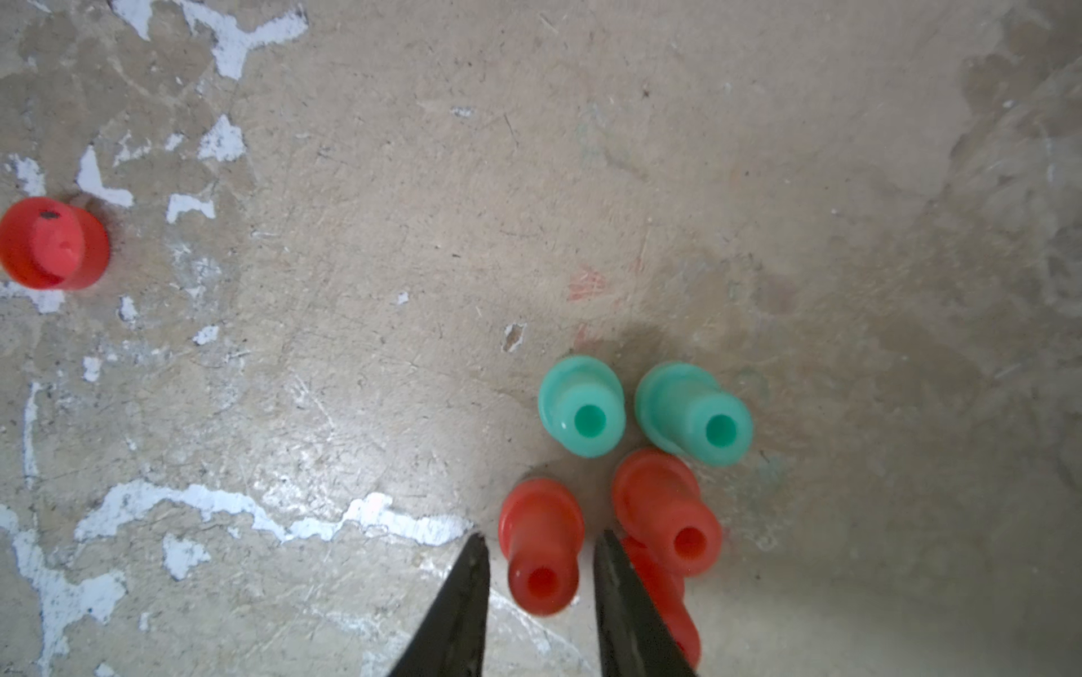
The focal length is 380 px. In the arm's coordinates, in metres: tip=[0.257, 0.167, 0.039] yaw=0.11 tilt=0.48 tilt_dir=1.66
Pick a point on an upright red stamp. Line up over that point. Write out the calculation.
Upright red stamp: pixel (541, 563)
Where the gripper would land: (541, 554)
Offset right in the picture ~ 0.000 m
Offset up in the picture ~ 0.000 m
Picture right, in the arm's axes = (cos(yaw), sin(yaw)) = (cos(0.11), sin(0.11)) = (0.994, 0.110)
Picture up, in the arm's axes = (-sin(yaw), cos(yaw)) = (-0.110, 0.994)
Move = offset right * picture right + offset up * picture up = 0.000 * (0.994, 0.110) + 0.000 * (-0.110, 0.994) = (0.000, 0.000) m
Goal = tip + move = (0.257, 0.167) + (0.000, 0.000) = (0.257, 0.167) m
Length of the move = sqrt(0.000**2 + 0.000**2) = 0.000 m
Lined up before moving (within 0.02 m)? 0.000 < 0.02, so yes
